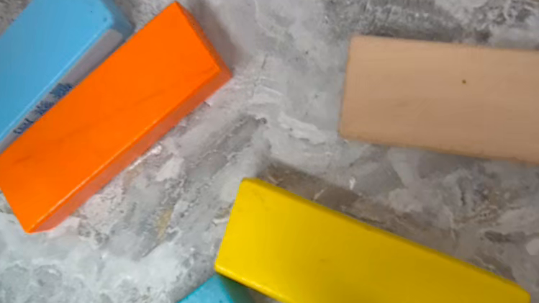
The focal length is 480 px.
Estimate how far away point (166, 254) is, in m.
0.175
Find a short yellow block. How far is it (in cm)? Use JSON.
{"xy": [387, 288], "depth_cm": 14.5}
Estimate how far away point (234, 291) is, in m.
0.158
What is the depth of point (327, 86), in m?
0.167
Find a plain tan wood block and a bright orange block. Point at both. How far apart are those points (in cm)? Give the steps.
Plain tan wood block: at (521, 105), depth: about 14.0 cm
Bright orange block: at (166, 69), depth: about 16.3 cm
Gap in the image plane: about 11.0 cm
Depth gap = 16.3 - 14.0 = 2.3 cm
Straight-line distance = sqrt(gap in the image plane^2 + depth gap^2) = sqrt(11.0^2 + 2.3^2) = 11.2 cm
